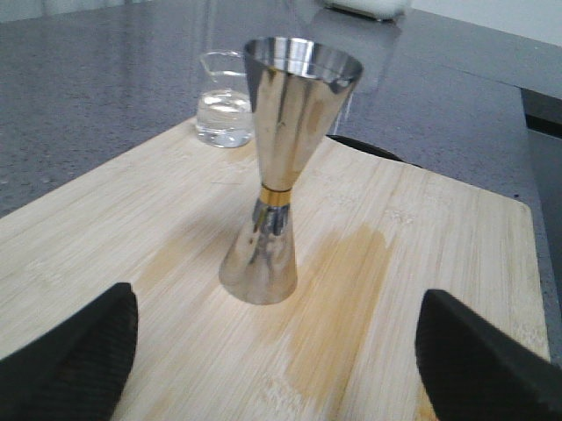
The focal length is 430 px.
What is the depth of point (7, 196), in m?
0.269
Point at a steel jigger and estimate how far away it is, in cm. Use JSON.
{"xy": [301, 79], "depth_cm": 14.8}
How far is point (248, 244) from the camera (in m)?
0.206
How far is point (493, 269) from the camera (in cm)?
26.4
